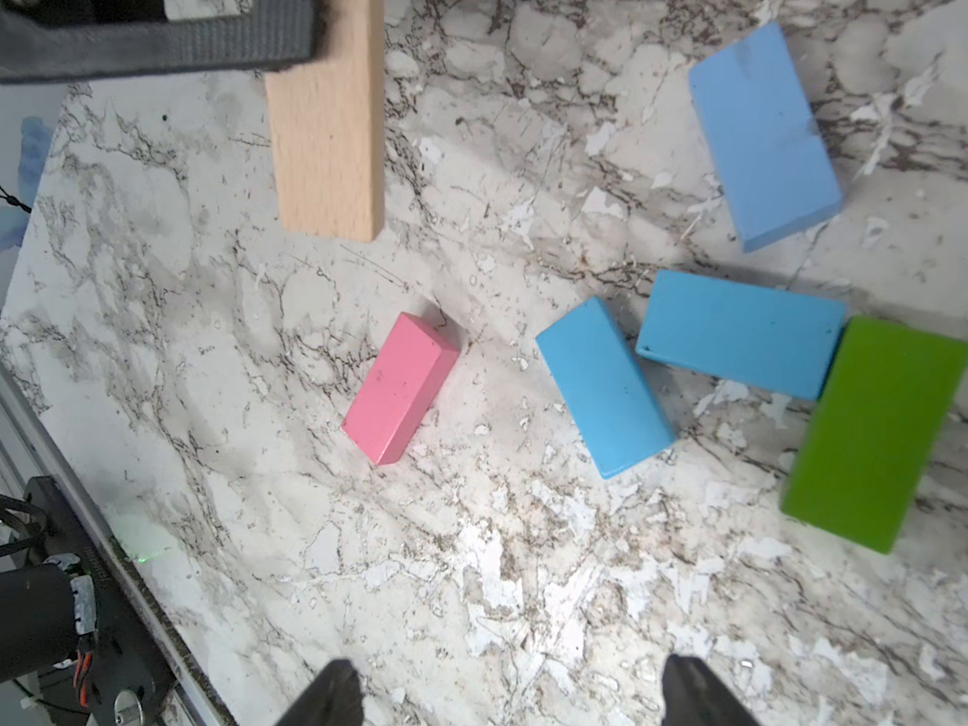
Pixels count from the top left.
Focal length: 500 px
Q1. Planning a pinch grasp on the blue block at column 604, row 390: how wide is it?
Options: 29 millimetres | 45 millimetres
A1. 29 millimetres

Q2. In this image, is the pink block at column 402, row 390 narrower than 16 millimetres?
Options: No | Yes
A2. No

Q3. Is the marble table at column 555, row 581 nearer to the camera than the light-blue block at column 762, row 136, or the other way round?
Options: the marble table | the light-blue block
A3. the light-blue block

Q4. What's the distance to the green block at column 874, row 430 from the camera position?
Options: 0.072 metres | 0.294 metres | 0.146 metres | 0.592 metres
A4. 0.146 metres

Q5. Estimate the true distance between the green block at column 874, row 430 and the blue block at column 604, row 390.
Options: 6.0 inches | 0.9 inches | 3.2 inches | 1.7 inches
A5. 3.2 inches

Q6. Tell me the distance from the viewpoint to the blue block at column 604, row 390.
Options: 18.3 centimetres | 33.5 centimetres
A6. 18.3 centimetres

